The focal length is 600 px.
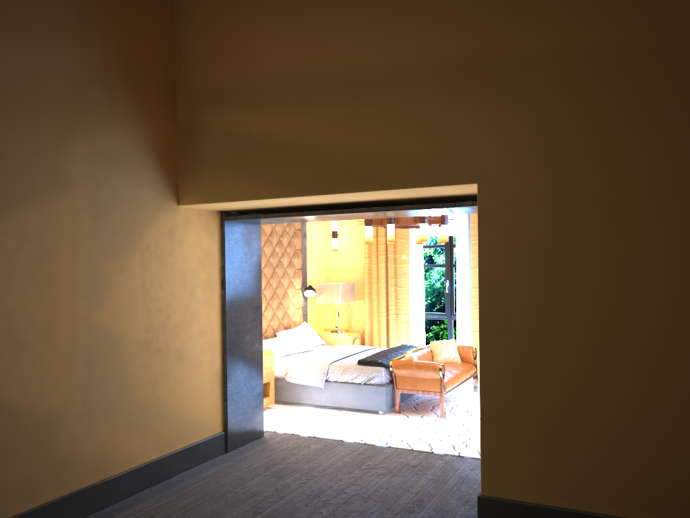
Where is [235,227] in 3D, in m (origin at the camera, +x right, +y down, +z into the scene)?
(-1.02, -0.41, 5.56)

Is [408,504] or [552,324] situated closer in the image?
[552,324]

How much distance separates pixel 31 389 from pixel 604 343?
3509 millimetres

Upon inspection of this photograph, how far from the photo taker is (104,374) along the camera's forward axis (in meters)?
4.24

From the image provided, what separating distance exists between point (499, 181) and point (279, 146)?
168 centimetres

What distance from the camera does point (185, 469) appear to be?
195 inches

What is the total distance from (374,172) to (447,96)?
0.70 m

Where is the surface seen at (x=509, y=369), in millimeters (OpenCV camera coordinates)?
(1037, 614, 3761)

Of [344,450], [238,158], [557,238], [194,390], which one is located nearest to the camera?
[557,238]

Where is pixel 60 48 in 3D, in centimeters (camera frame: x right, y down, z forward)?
(-188, -147, 395)

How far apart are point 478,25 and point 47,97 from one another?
2811mm

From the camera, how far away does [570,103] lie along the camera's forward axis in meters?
3.58

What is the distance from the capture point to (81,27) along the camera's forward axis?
13.4 ft

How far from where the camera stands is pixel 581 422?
358cm

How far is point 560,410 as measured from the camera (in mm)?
3630

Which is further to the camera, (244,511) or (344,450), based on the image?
(344,450)

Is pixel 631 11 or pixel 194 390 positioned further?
pixel 194 390

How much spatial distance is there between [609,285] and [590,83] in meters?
1.19

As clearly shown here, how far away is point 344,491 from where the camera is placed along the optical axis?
4.47 m

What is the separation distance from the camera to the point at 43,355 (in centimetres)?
381

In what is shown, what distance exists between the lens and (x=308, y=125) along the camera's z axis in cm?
438

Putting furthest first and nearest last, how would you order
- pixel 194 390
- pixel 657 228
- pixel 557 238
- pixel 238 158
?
pixel 194 390 > pixel 238 158 > pixel 557 238 > pixel 657 228

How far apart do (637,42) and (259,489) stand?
12.9ft
